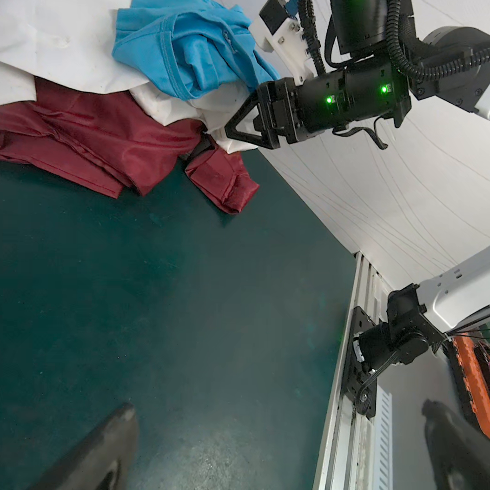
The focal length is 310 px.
**Where does the bright blue garment at pixel 184,39 sit, left or right, with respect to the gripper?**
left

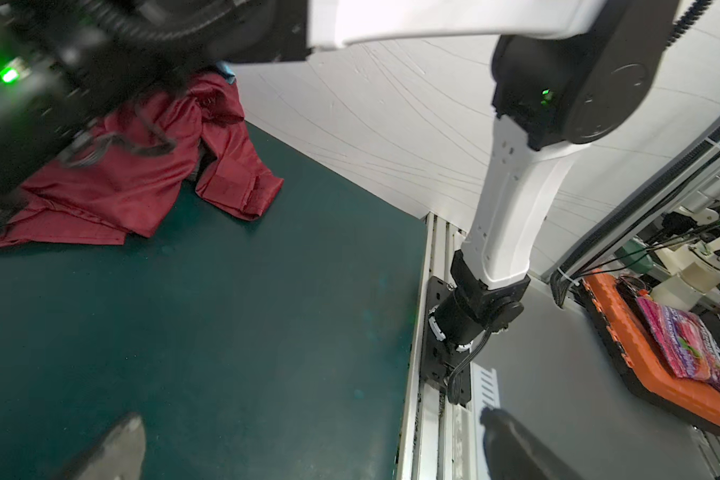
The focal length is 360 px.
**Where does the cloth at pixel 92,204 sit, left or right, with respect to the gripper?**
left

